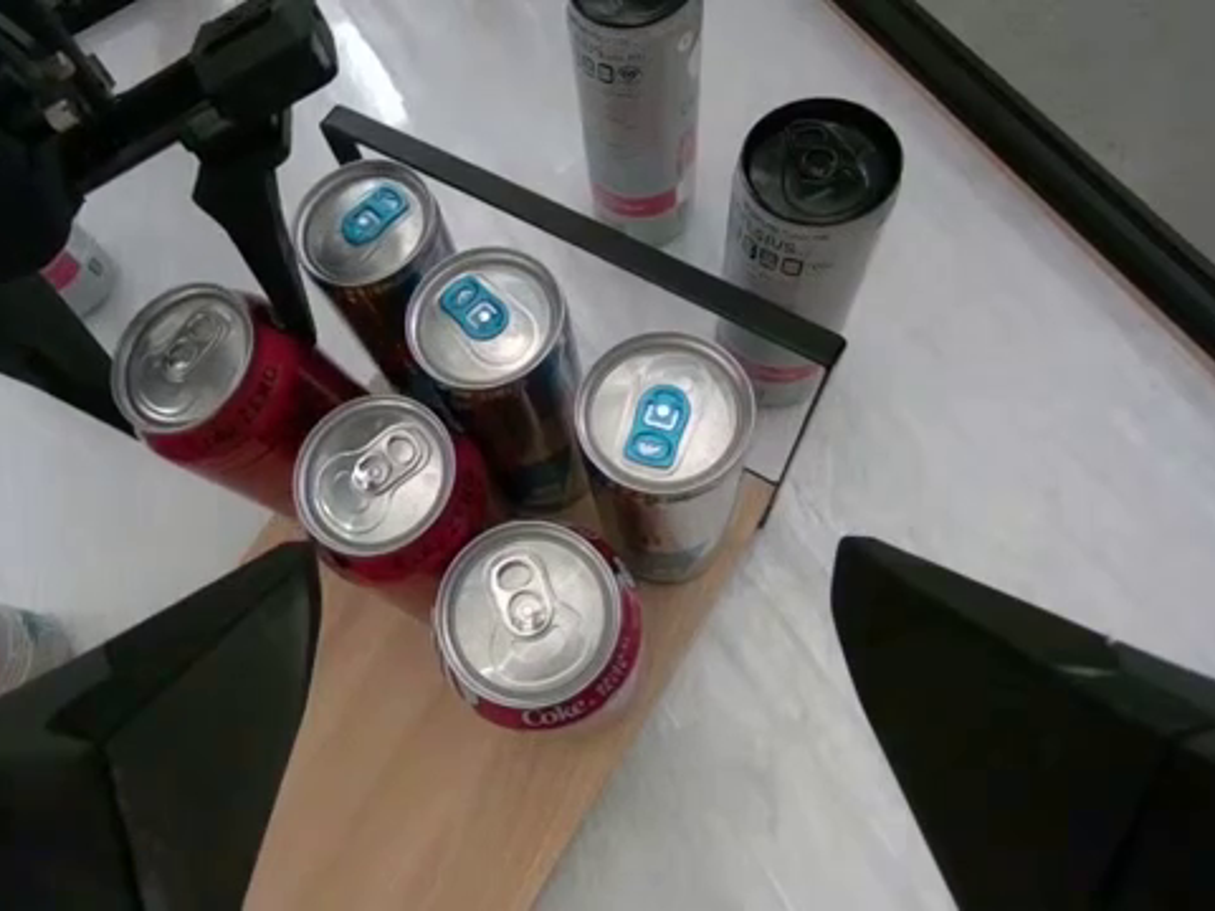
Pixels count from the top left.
How wide is the red canned beverage near column 537, row 611 from the gripper's point of view?
(1) 4.3 centimeters
(2) 8.5 centimeters
(3) 6.1 centimeters
-> (3)
How far does the red canned beverage near column 537, row 611 sit from the can near column 229, row 388?
(1) 24.2 centimeters
(2) 11.9 centimeters
-> (2)
How much is the width of the can near column 229, row 388?
(1) 13.0 centimeters
(2) 6.7 centimeters
(3) 3.5 centimeters
-> (2)
